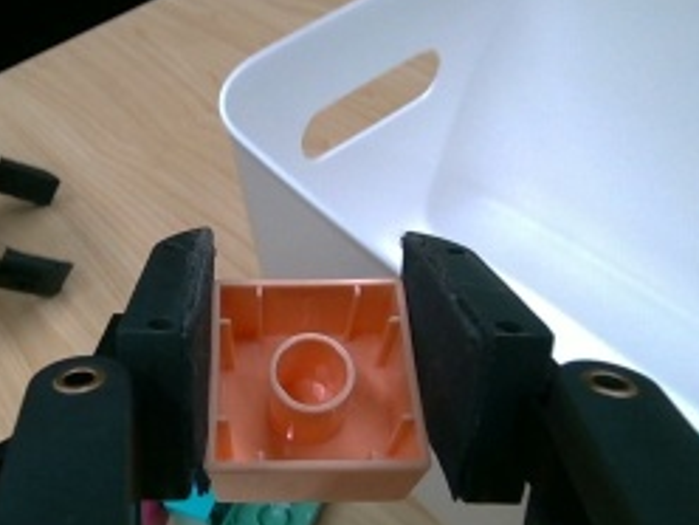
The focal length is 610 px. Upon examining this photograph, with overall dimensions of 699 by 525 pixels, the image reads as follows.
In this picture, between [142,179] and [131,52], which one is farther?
[131,52]

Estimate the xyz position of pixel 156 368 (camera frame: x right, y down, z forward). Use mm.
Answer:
(-24, 13, 72)

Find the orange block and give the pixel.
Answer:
(317, 393)

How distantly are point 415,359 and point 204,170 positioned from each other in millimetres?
335

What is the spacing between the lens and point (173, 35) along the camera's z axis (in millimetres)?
530

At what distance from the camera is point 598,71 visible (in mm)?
288

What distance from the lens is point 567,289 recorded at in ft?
1.076

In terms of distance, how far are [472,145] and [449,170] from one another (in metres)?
0.018

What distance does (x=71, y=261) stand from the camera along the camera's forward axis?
0.355 m

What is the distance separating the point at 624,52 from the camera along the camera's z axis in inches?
10.87

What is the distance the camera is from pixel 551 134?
0.322 meters

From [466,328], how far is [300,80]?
181 mm

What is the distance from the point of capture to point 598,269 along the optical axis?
33.4cm

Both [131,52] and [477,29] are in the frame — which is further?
[131,52]

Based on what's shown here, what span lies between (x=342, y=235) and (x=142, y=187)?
27.4cm

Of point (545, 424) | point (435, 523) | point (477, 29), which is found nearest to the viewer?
point (545, 424)

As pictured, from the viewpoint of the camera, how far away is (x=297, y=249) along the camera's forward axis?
20.1 centimetres

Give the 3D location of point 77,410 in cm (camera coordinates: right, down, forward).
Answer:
(-2.9, 1.6, 6.2)
